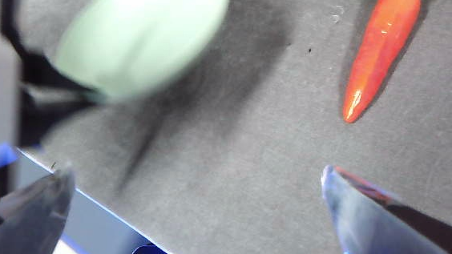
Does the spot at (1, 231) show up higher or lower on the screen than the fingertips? lower
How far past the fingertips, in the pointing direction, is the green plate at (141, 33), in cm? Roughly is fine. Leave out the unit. 31
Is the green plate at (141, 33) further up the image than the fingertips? yes
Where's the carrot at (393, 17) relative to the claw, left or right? right
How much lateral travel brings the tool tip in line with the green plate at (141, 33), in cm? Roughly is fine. 7 to the left
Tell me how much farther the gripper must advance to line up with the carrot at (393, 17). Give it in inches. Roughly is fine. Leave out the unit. 9
